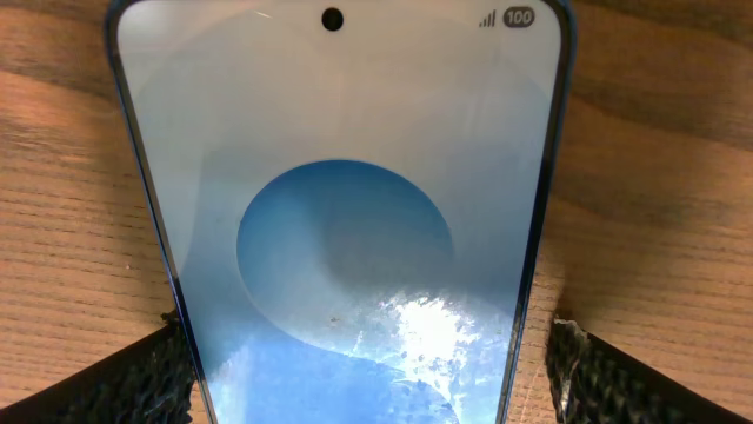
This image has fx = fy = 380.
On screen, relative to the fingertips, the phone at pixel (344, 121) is higher.
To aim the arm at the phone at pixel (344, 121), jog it 0.2 inches to the left and 2.2 inches up.
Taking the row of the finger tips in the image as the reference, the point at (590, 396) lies below it.
